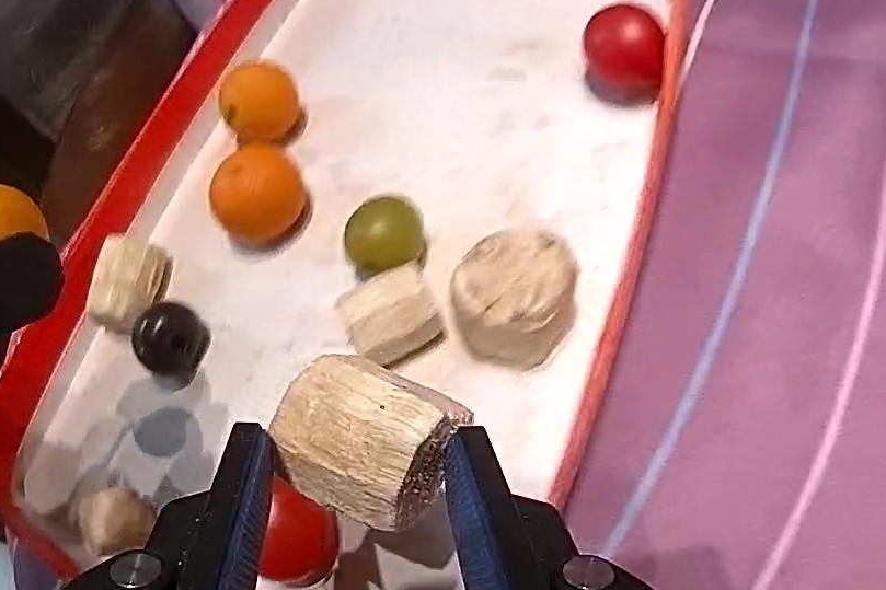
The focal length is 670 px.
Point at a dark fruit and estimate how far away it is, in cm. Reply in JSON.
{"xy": [170, 339], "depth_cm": 22.5}
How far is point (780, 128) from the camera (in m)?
0.189
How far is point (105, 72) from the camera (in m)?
0.459
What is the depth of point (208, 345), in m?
0.237
